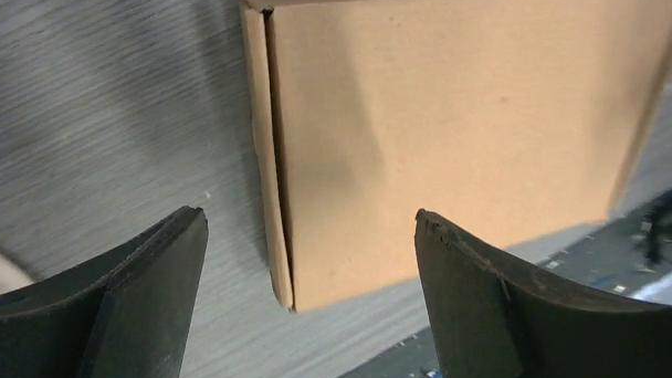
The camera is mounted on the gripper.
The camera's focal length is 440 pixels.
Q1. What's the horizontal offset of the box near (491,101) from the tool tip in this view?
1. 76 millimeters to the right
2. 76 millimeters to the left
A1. 1

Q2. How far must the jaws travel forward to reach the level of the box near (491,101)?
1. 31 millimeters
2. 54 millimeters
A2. 2

